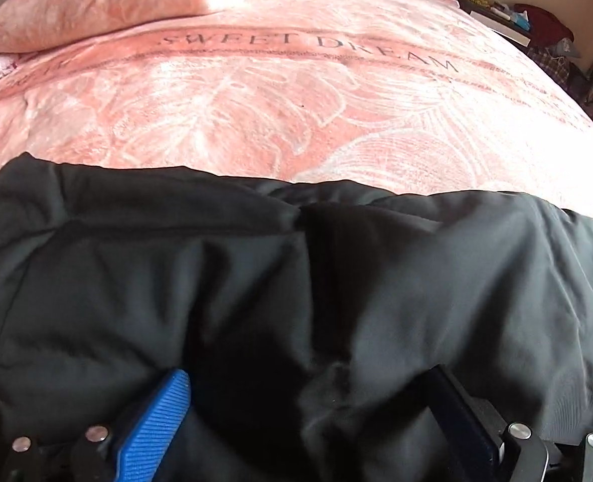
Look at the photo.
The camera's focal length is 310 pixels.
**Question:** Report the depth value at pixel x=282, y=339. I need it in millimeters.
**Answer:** 101

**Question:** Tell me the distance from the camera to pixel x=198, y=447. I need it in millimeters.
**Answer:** 96

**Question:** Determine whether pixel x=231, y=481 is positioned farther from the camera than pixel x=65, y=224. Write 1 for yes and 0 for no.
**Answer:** 0

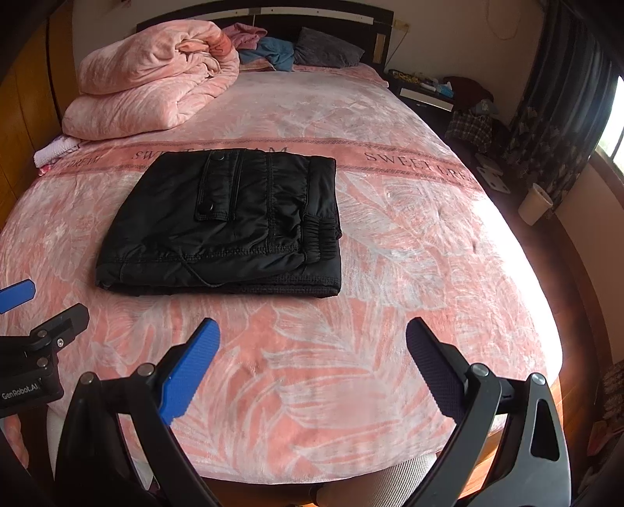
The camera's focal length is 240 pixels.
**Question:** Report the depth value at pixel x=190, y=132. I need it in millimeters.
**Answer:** 539

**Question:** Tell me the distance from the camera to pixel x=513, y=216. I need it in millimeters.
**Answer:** 1269

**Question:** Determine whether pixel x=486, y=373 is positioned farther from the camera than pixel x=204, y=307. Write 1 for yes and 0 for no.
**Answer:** 0

